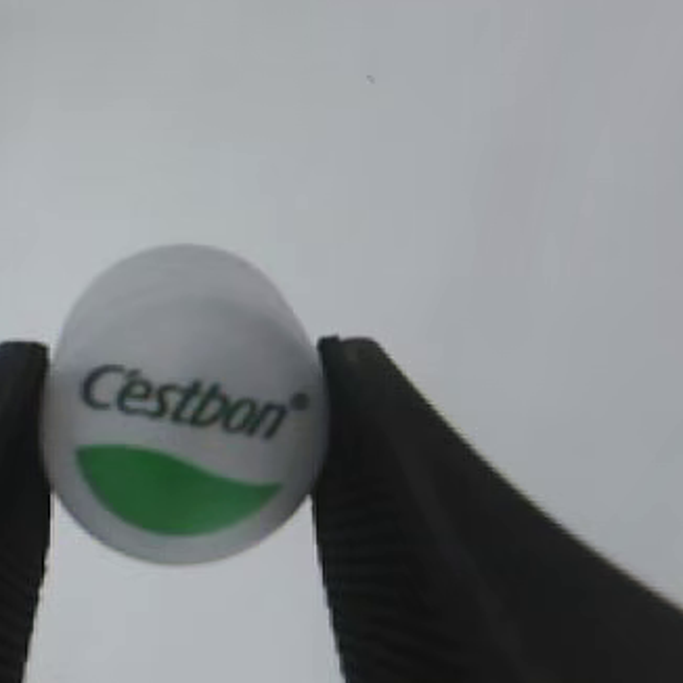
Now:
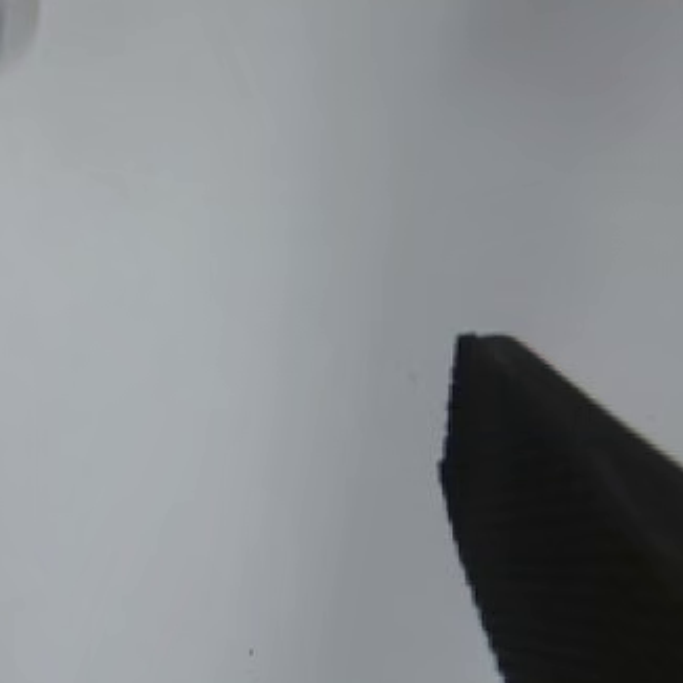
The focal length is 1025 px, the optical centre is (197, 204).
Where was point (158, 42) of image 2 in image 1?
hidden
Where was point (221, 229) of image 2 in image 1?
hidden
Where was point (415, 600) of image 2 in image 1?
out of view
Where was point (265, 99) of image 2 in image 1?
hidden
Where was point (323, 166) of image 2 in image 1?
hidden
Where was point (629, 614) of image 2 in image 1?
on the gripper
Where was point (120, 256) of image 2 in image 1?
hidden
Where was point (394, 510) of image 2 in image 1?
out of view
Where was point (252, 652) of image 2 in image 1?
out of view
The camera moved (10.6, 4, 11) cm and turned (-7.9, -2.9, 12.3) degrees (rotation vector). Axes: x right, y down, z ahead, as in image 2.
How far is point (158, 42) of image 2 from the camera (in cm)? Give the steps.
Match in image 1: hidden, so can't triangulate
Depth by eye ~ 22.2 cm
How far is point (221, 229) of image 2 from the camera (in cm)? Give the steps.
Match in image 1: hidden, so can't triangulate
Depth by eye ~ 23.3 cm
